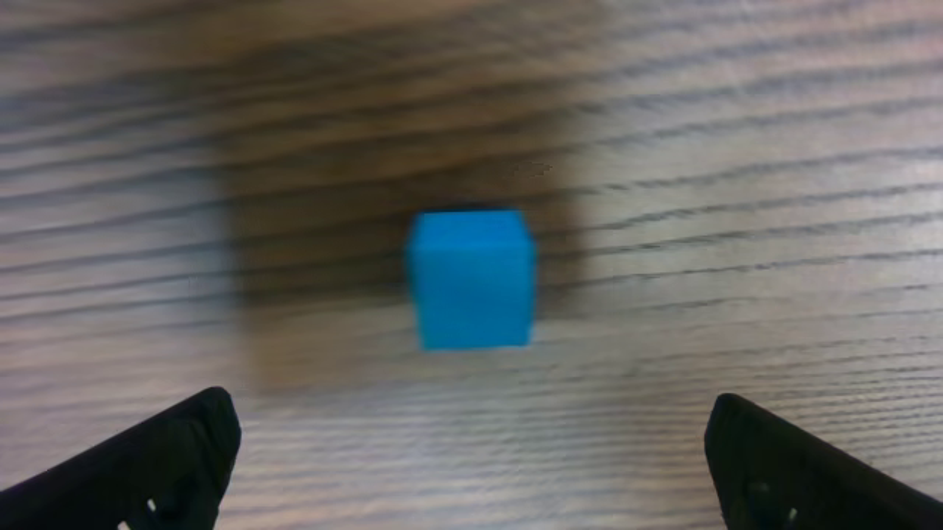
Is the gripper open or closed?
The gripper is open.

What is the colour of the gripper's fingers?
Black.

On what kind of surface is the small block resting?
A wood-grained surface.

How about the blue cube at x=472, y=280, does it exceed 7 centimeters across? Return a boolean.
False

